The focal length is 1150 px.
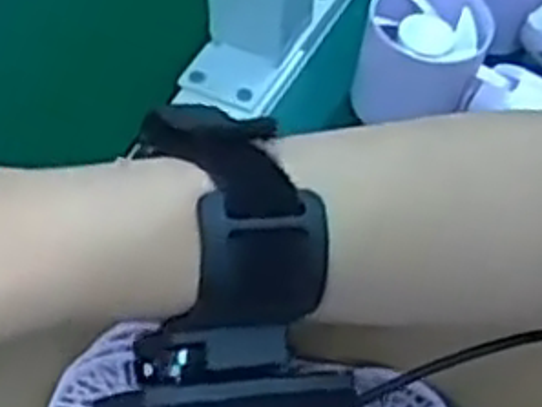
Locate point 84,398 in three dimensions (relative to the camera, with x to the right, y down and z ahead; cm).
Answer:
(-6.4, 6.7, 39.8)

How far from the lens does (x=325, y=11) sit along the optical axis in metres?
0.577

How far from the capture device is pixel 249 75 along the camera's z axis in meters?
0.544

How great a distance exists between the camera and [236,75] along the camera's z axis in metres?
0.545

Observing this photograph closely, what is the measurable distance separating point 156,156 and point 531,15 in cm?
26.9

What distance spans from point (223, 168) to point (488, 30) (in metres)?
0.244

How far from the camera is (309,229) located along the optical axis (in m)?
0.292

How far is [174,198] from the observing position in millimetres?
284

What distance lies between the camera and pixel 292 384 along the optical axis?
314mm

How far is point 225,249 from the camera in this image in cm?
28.5

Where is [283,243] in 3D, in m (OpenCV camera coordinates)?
(0.003, 0.010, 0.289)

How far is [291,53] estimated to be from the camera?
0.551 metres

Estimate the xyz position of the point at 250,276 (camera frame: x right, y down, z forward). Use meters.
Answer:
(-0.005, 0.018, 0.291)

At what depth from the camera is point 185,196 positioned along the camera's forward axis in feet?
0.935
